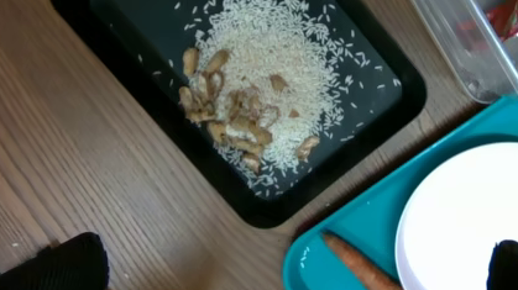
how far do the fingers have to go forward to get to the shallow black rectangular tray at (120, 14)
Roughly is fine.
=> approximately 11 in
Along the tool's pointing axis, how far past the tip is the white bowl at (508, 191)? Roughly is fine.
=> approximately 9 in
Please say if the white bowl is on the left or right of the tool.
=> right
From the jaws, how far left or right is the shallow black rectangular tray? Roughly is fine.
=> left by 6 in
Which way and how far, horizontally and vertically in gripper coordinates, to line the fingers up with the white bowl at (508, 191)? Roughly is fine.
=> right by 7 in and down by 6 in
